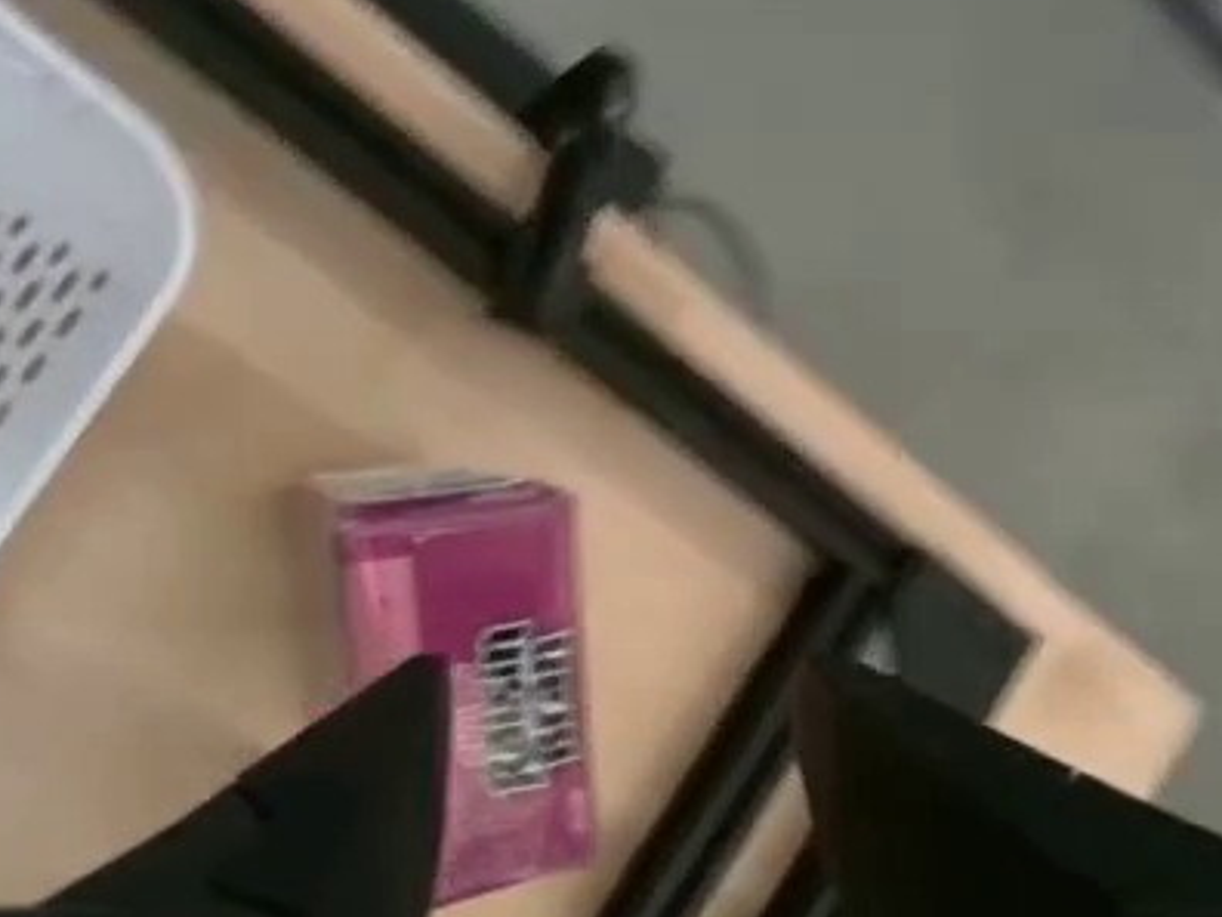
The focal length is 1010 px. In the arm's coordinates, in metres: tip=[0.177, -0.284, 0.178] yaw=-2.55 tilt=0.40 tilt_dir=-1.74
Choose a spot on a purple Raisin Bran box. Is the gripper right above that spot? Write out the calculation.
Purple Raisin Bran box: at (455, 538)
Going straight down, the gripper lands at: (506, 619)
Gap right in the picture ≈ -0.010 m
Gap up in the picture ≈ 0.014 m
Picture right, in the arm's axes = (cos(yaw), sin(yaw)) = (cos(-2.55), sin(-2.55)) = (-0.830, -0.558)
Picture up, in the arm's axes = (-sin(yaw), cos(yaw)) = (0.558, -0.830)
Move = gap right × picture right + gap up × picture up = -0.010 × (-0.830, -0.558) + 0.014 × (0.558, -0.830) = (0.016, -0.006) m
Target = tip + move = (0.177, -0.284) + (0.016, -0.006) = (0.193, -0.290) m
Length of the move = √(0.016² + (-0.006)²) = 0.017 m
Lined up (within 0.02 m)? 0.017 < 0.02, so yes
